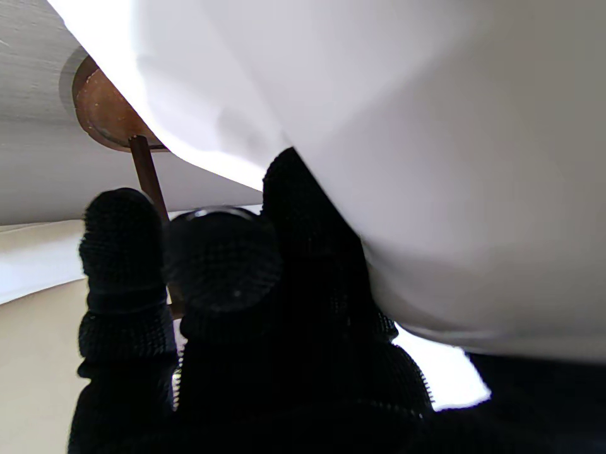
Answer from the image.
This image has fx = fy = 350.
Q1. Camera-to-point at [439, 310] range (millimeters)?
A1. 69 millimetres

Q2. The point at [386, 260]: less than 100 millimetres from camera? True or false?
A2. true

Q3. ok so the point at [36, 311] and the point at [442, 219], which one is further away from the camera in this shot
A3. the point at [36, 311]

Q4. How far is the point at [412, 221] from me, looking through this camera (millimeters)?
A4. 66 millimetres

